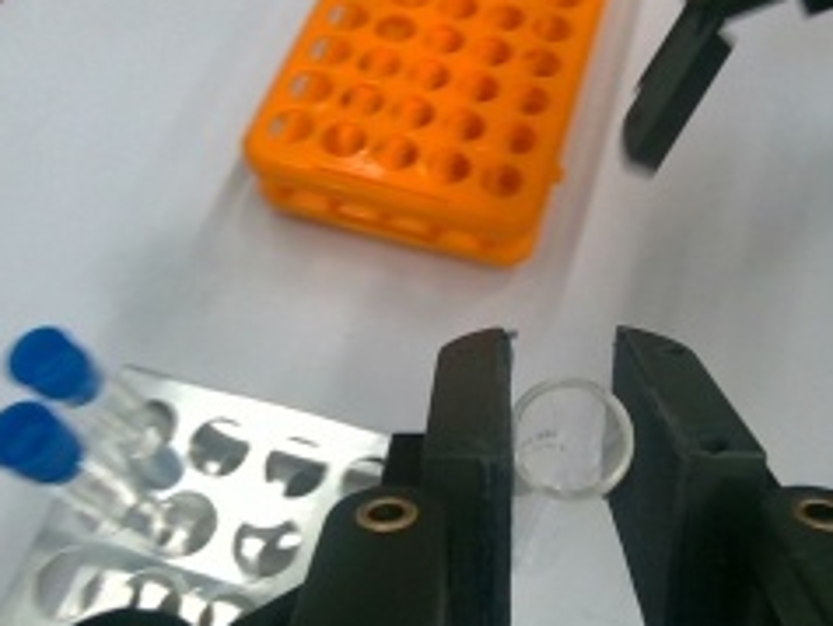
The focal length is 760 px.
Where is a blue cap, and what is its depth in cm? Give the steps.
Location: (33, 449)
Edge pixels: (20, 474), (51, 412)
Size in the image = √((51 − 20)² + (474 − 412)²) = 69 px
Actual size ≈ 1.5 cm
Depth = focal length × actual size / size in the image = 760 × 1.5 / 69 = 16.5 cm
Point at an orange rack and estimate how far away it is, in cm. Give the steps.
Location: (411, 124)
Edge pixels: (306, 26), (572, 101)
Size in the image = √((572 − 306)² + (101 − 26)²) = 276 px
Actual size ≈ 12.1 cm
Depth = focal length × actual size / size in the image = 760 × 12.1 / 276 = 33.3 cm
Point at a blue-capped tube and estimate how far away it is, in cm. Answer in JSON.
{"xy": [50, 365], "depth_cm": 18.1}
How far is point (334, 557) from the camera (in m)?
0.066
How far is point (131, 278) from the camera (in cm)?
33.0
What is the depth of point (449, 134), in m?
0.318
